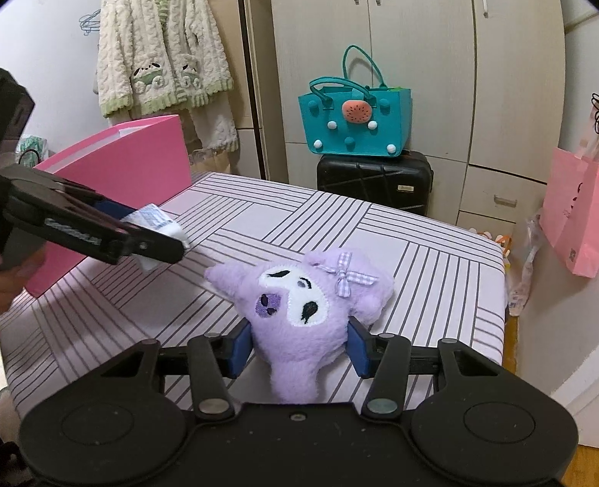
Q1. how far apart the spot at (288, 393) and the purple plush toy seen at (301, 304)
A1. 1.8 in.

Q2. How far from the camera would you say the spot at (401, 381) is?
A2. 2.7 in.

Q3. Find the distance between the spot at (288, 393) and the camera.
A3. 4.5 in.

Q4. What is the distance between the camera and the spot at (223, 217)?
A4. 12.0 in.

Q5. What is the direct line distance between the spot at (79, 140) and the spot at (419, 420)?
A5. 65.8 in.

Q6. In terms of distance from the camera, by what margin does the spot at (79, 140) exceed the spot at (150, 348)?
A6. 39.4 in.

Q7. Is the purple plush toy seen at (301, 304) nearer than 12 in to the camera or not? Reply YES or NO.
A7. YES.

